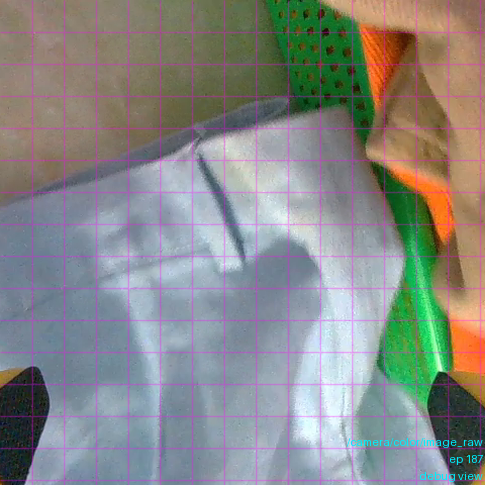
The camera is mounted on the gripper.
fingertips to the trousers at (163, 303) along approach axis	7.6 cm
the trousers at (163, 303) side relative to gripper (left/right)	left
